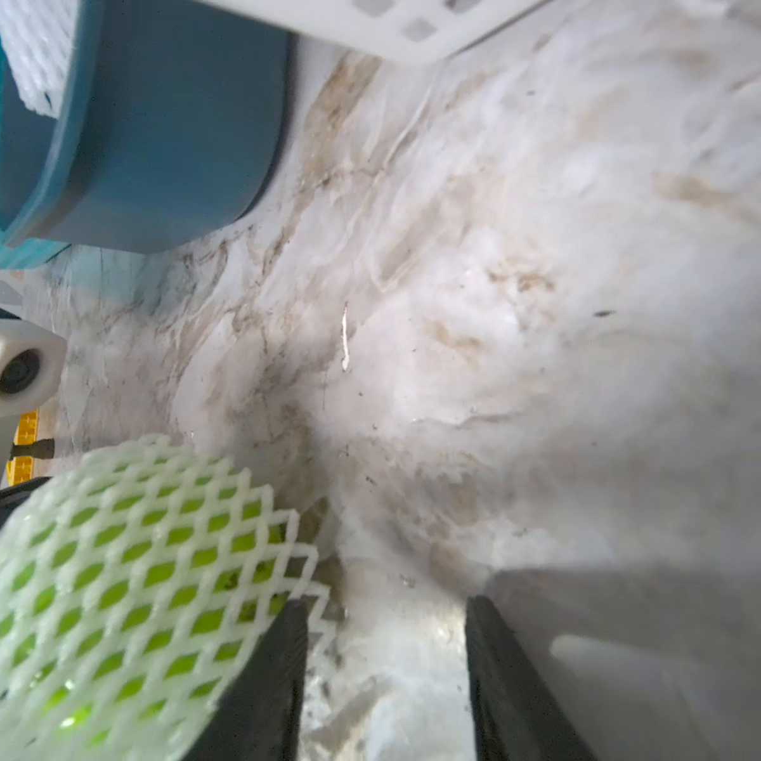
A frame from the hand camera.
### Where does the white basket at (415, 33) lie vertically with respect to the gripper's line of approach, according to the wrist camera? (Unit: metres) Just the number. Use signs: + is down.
-0.109

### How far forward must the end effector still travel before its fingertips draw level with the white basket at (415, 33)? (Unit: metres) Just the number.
0.051

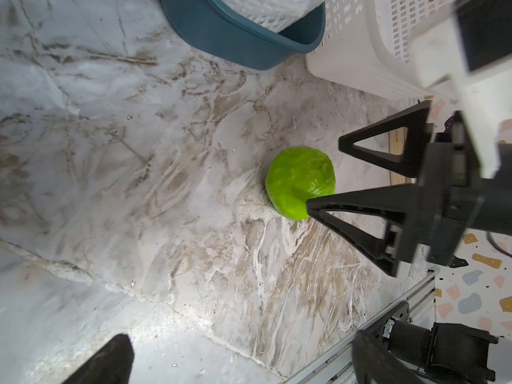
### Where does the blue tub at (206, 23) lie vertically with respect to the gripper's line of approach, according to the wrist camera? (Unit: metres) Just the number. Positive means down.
-0.129

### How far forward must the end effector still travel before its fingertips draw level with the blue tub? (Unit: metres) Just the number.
0.164

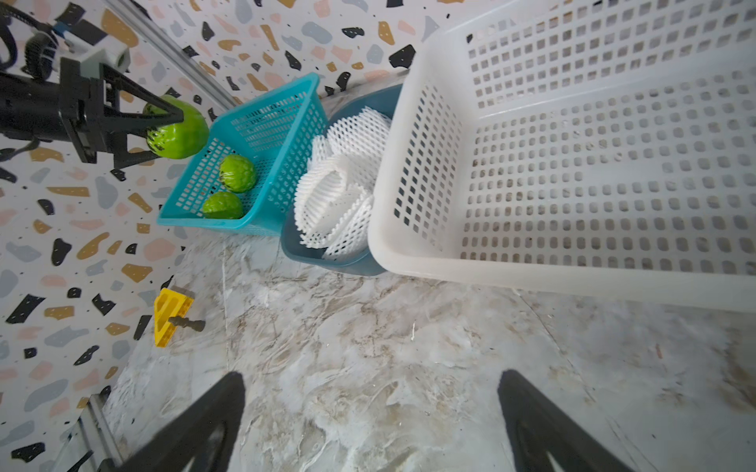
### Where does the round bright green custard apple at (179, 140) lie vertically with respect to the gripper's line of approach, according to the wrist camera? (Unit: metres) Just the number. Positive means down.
-0.037

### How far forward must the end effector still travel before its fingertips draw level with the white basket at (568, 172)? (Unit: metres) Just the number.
0.186

